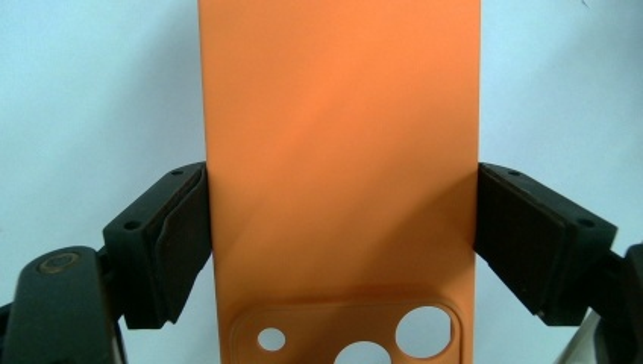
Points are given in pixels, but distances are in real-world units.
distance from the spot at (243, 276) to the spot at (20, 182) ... 12.6 centimeters.
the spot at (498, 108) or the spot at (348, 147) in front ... The spot at (348, 147).
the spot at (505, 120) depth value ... 17.7 centimeters.
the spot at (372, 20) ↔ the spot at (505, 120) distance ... 13.0 centimeters.
